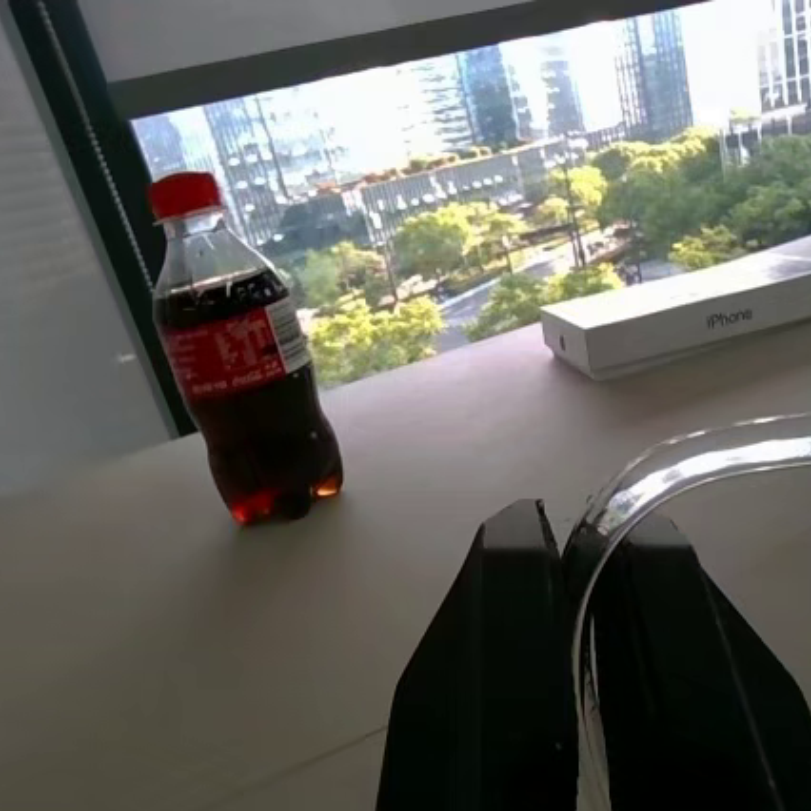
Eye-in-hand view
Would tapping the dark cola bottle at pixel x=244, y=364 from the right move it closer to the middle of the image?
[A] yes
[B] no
[B]

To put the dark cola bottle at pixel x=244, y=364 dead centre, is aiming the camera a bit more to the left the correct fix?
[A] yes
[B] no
[A]

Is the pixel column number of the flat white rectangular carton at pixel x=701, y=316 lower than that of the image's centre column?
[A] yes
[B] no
[B]

